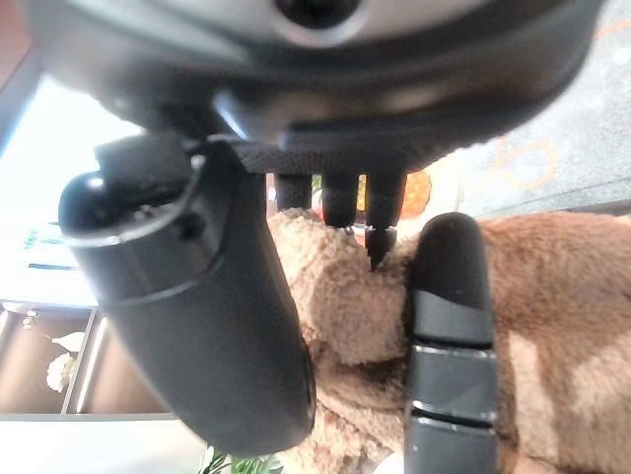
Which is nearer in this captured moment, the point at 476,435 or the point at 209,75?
the point at 209,75

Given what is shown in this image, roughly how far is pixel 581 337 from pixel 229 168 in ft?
0.35

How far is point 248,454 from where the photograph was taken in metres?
0.08

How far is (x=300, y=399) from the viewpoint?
0.08 metres

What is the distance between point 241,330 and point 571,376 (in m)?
0.09

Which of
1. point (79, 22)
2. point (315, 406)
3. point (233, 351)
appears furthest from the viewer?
point (315, 406)

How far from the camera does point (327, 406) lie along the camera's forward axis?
0.09 m

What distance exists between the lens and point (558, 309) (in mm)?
89

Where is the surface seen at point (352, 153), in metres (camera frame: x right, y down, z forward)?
(0.008, -0.020, 0.064)

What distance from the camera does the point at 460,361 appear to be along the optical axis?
7.4cm

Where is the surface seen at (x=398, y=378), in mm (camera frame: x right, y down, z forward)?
(25, 39, 88)

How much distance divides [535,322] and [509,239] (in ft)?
0.09

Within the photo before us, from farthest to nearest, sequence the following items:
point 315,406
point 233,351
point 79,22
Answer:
point 315,406 → point 233,351 → point 79,22

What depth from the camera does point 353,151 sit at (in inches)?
2.50

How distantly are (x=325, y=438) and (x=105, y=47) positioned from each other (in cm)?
10.7

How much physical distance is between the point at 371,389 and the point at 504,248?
0.06 meters

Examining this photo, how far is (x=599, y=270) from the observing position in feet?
0.28

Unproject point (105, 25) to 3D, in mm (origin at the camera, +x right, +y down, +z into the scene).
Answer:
(-28, -30, 40)

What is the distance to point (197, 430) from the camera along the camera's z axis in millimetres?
75

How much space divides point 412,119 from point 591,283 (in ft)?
0.25

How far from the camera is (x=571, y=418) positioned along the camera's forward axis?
0.276 feet

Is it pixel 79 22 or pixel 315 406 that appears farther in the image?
pixel 315 406
